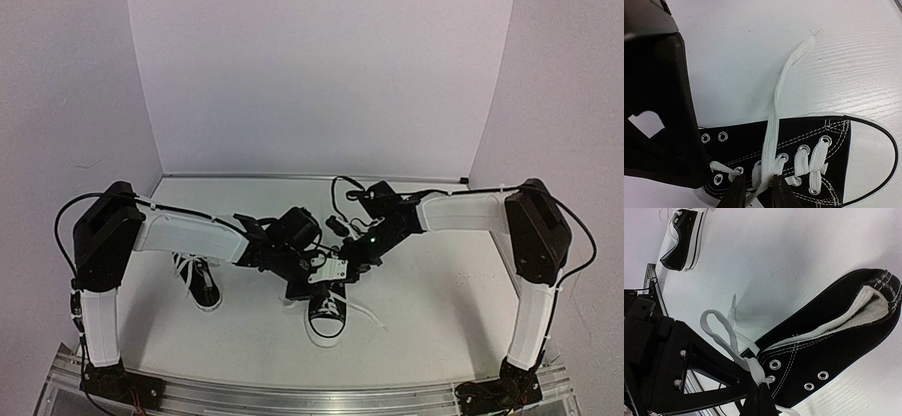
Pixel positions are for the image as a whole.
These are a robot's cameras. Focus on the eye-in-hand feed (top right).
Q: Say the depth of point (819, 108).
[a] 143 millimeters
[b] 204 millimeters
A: a
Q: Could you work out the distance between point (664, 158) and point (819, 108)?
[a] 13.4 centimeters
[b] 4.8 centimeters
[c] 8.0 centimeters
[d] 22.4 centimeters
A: a
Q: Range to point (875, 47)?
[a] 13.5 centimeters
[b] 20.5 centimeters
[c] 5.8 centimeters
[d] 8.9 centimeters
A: a
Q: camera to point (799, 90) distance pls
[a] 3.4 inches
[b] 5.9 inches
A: b
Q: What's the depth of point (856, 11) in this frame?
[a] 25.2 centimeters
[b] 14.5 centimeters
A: b
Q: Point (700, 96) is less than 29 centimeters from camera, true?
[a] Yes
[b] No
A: a
